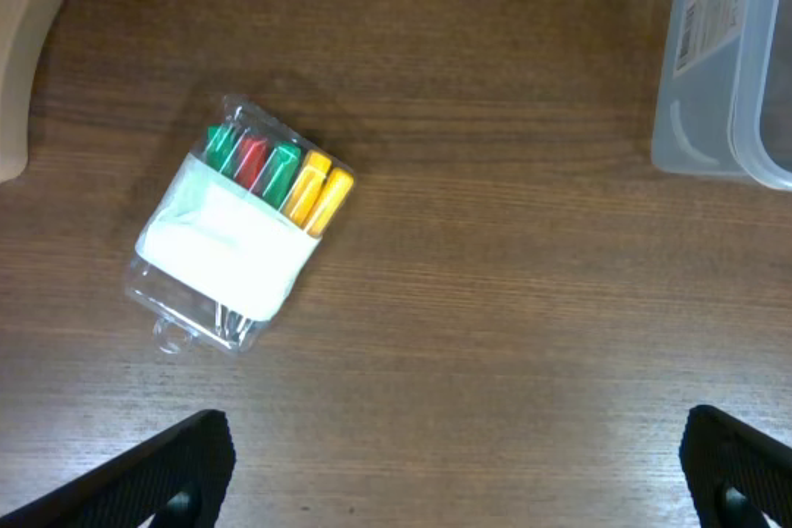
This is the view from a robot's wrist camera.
[INFO] jaw tip to the container at (229, 241) distance (cm): 16.8
[INFO] L/R of the label at (712, 22) w.r.t. gripper: right
[INFO] distance camera to the label at (712, 22) (cm): 19.2
[INFO] up/down move to align with the label at (712, 22) (tool frame) (cm): up: 7.6
